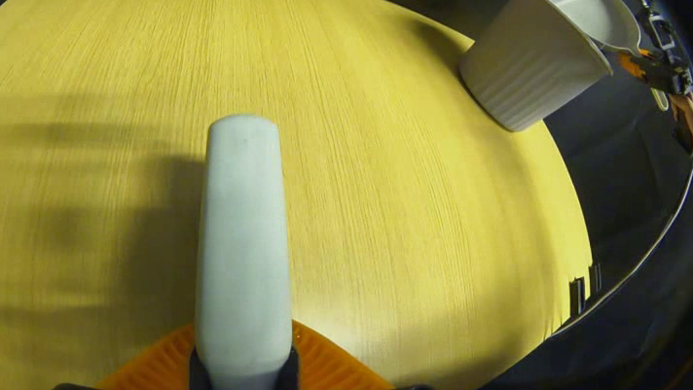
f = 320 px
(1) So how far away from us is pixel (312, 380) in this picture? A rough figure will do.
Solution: 0.09 m
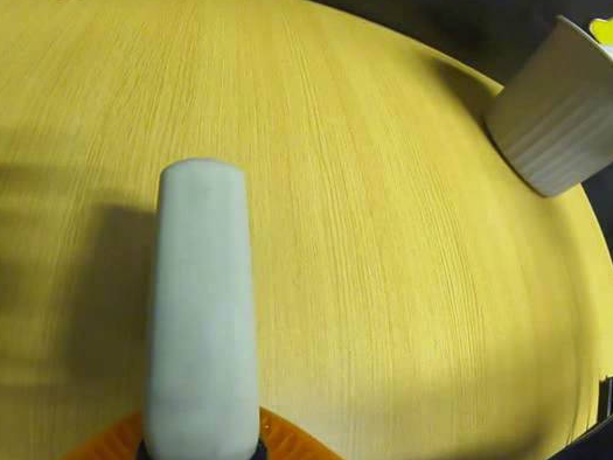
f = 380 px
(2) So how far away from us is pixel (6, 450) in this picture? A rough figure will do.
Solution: 0.12 m
